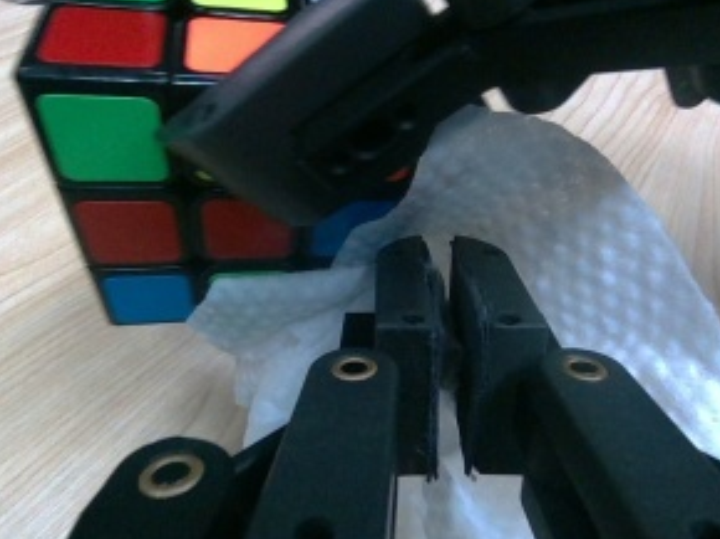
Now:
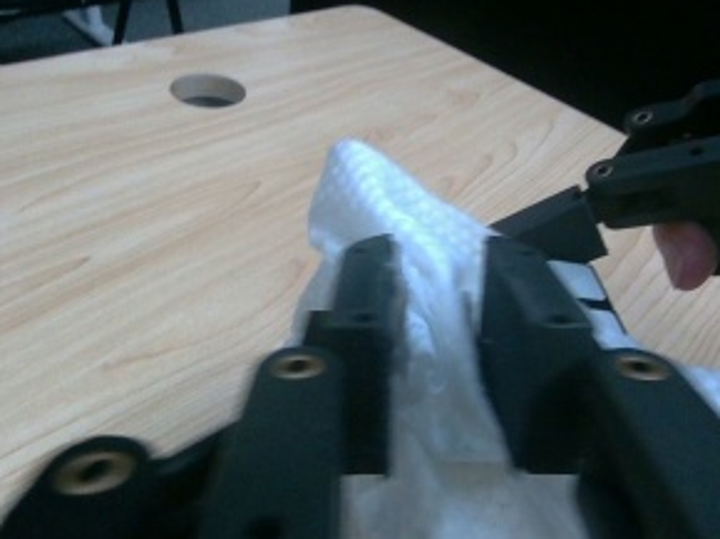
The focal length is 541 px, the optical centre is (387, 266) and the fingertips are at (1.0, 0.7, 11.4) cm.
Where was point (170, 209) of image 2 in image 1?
out of view
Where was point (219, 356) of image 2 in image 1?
[59, 272]
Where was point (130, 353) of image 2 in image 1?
out of view
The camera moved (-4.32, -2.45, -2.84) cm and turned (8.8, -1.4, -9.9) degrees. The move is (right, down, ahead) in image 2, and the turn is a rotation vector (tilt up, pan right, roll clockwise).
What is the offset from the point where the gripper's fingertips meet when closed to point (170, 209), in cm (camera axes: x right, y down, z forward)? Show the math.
Same point in image 1: out of view, so can't triangulate
Depth ≈ 27.5 cm
Right of the camera = (x − centre x) × depth ÷ focal length = (170 − 387) × 27.5 ÷ 541 = -11.0 cm
Down from the camera = (y − centre y) × depth ÷ focal length = (209 − 266) × 27.5 ÷ 541 = -2.9 cm
Offset = (right, down, depth) − fingertips = (-11.0, -2.9, 27.5) − (1.0, 0.7, 11.4) = (-12.0, -3.6, 16.1) cm
Between the fingers? no
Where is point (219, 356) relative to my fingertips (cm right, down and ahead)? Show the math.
Same point in image 1: (59, 272)
Lens distortion: small
Without the rotation = (59, 272) rotated by (-8.8, 1.4, 9.9) degrees = (72, 299)
Shift in x = 72 − 219 = -147 px
Pixels from centre = 72 − 387 = -315 px
Depth = (focal length × move right − pixels from centre × move ahead) ÷ shift = (541 × (-4.32) − (-315) × (-2.84)) ÷ (-147) = (-2337.12 − 894.6) ÷ (-147) = -3231.72 ÷ (-147) = 22.0 cm
Right of the camera = (x − centre x) × depth ÷ focal length = (219 − 387) × 22.0 ÷ 541 = -6.8 cm
Down from the camera = (y − centre y) × depth ÷ focal length = (356 − 266) × 22.0 ÷ 541 = 3.7 cm
Offset = (right, down, depth) − fingertips = (-6.8, 3.7, 22.0) − (1.0, 0.7, 11.4) = (-7.8, 3.0, 10.6) cm
Between the fingers? no
